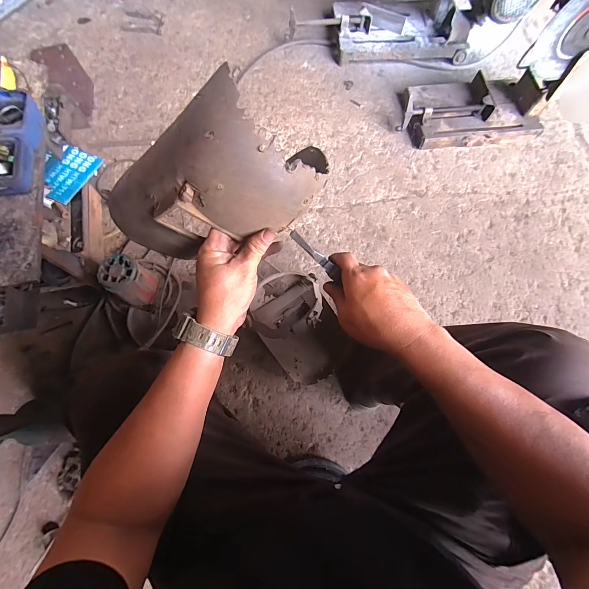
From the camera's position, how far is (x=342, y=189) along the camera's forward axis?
1.051m

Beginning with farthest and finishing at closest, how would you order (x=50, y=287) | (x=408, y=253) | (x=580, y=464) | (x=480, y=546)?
(x=408, y=253) → (x=50, y=287) → (x=480, y=546) → (x=580, y=464)

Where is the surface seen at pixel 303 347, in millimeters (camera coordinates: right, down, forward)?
(25, 145, 844)

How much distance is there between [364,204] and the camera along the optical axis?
102.8cm

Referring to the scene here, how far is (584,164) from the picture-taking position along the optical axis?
109.3 cm

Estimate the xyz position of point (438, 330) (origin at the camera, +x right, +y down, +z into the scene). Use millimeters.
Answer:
(145, 36, 313)

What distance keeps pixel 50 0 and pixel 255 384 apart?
72.34 inches

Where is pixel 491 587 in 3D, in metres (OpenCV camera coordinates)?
(0.233, 0.346, 0.367)

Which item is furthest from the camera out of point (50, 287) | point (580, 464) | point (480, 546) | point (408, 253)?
point (408, 253)

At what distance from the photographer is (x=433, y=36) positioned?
120.7cm

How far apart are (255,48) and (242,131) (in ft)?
4.336

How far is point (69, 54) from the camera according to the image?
3.976 feet

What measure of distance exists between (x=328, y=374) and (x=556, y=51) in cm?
107.6

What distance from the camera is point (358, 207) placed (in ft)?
3.369

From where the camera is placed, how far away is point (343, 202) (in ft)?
3.392

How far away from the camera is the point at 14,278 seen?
593 millimetres

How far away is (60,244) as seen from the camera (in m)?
0.823

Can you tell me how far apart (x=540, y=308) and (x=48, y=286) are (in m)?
1.357

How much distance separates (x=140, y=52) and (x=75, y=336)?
3.791ft

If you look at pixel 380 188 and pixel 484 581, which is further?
pixel 380 188

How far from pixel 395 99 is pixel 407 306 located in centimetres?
118.0

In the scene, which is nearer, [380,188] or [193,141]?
[193,141]

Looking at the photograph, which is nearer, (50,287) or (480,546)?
(480,546)
